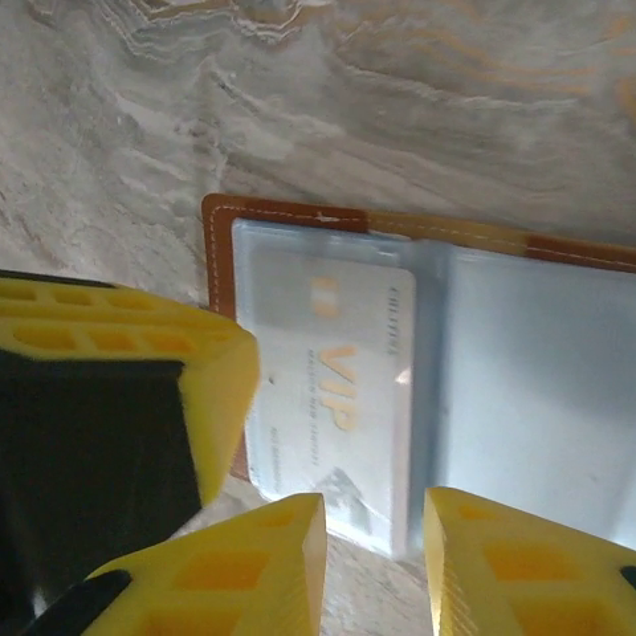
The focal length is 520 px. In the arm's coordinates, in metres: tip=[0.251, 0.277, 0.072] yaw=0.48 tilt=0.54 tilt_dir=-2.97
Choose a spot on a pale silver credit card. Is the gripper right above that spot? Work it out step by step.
Pale silver credit card: at (331, 321)
Spot straight below the gripper: (461, 416)
Offset right in the image: about -0.038 m
Offset up in the image: about 0.020 m
Image right, in the arm's axes = (cos(yaw), sin(yaw)) = (cos(0.48), sin(0.48)) = (0.887, 0.462)
Image up, in the arm's axes = (-sin(yaw), cos(yaw)) = (-0.462, 0.887)
Move = offset right * image right + offset up * image up = -0.038 * (0.887, 0.462) + 0.020 * (-0.462, 0.887) = (-0.043, 0.000) m
New position = tip + move = (0.251, 0.277) + (-0.043, 0.000) = (0.208, 0.277) m
Length of the move = sqrt((-0.043)^2 + 0.000^2) = 0.043 m
Lined up (within 0.02 m)? 0.043 >= 0.02, so no
